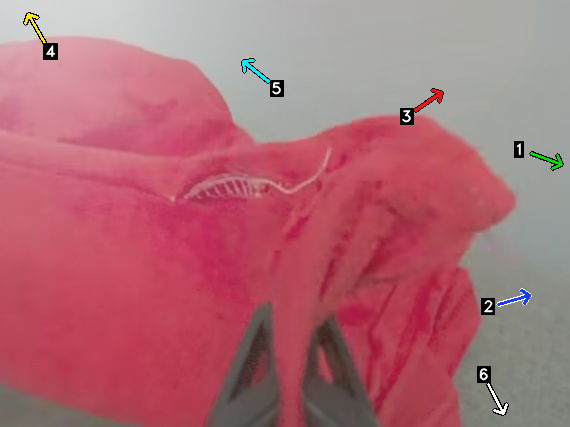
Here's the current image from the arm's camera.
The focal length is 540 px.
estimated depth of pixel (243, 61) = 442 mm.
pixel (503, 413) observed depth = 216 mm.
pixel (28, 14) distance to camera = 512 mm.
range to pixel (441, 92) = 387 mm.
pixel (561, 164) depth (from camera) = 381 mm.
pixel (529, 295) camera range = 273 mm.
